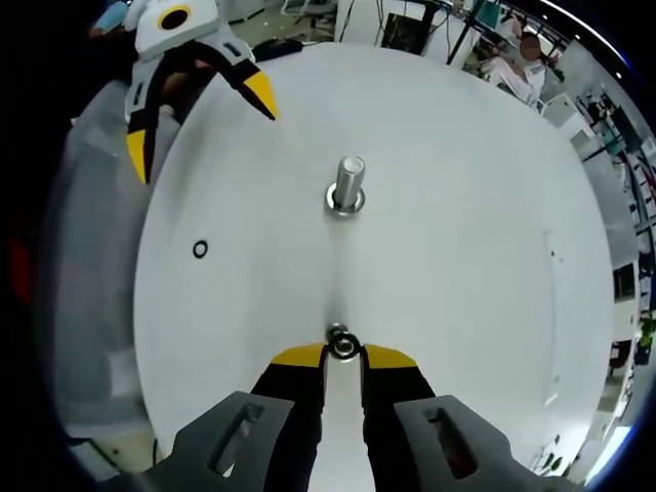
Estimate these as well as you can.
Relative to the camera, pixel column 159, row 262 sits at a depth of 180 millimeters.
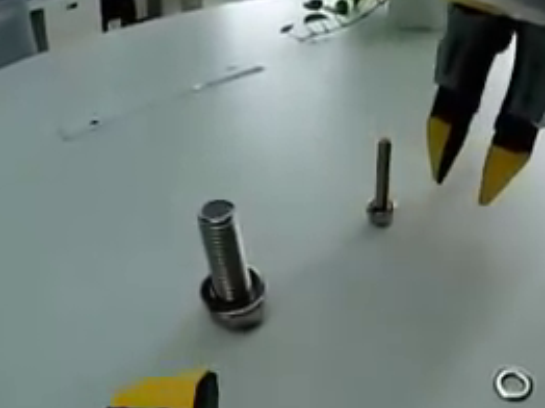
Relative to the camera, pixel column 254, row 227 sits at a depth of 303 millimeters.
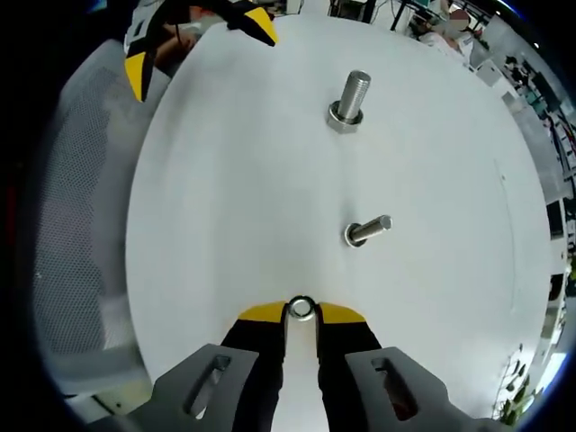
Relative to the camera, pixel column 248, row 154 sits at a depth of 167 millimeters.
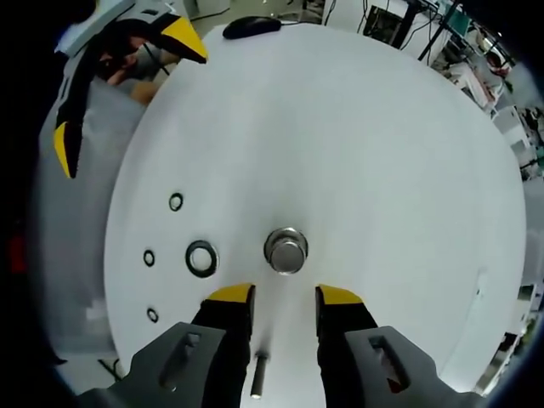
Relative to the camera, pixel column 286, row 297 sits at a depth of 145 millimeters.
